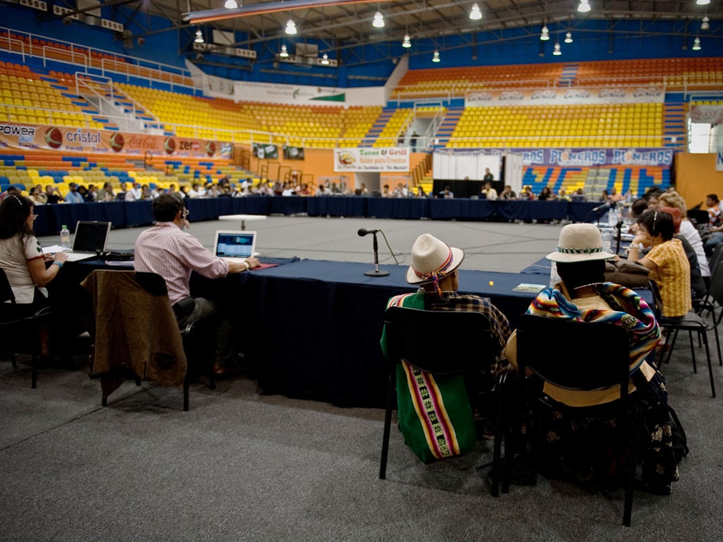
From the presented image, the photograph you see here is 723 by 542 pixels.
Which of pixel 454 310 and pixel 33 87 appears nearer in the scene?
pixel 454 310

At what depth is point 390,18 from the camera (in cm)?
2531

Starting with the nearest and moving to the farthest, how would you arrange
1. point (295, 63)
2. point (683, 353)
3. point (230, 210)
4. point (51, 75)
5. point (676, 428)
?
point (676, 428), point (683, 353), point (230, 210), point (51, 75), point (295, 63)

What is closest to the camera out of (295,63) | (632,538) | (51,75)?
(632,538)

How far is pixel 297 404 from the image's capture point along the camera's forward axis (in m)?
3.57

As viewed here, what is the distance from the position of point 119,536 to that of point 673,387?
11.3 ft

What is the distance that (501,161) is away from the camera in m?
17.1

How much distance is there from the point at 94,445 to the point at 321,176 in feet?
70.5

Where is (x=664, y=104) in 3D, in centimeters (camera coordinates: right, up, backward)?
(1210, 662, -2214)

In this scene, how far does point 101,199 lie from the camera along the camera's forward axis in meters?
13.8

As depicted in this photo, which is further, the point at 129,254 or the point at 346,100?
the point at 346,100

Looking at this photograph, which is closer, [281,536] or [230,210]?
[281,536]

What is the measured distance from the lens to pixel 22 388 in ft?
12.8

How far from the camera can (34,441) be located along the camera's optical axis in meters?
3.08

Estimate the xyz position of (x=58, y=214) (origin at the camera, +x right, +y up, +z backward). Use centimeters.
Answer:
(-585, 108, -1098)

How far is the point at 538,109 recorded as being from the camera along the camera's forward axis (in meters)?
23.9

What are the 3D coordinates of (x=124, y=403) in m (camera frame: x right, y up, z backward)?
(-1.51, -0.85, -3.61)

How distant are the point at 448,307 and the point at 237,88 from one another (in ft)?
87.0

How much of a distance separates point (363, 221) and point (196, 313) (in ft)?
38.0

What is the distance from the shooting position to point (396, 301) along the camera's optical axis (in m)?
2.67

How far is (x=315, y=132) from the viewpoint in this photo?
2690 centimetres

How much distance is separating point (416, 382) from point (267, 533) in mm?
897

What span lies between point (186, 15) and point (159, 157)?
539 centimetres
